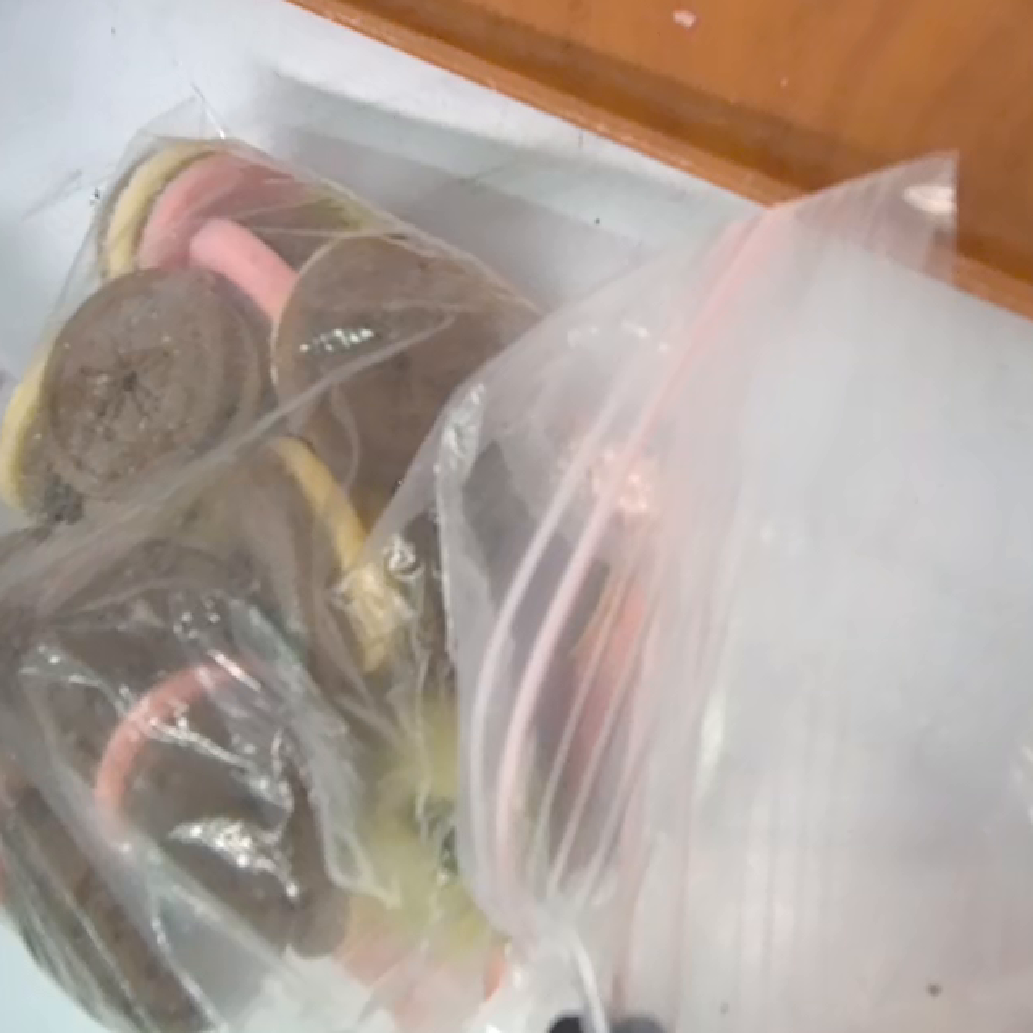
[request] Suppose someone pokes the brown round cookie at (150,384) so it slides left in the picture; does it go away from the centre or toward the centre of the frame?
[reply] away from the centre
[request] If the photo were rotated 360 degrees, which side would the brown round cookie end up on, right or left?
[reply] left
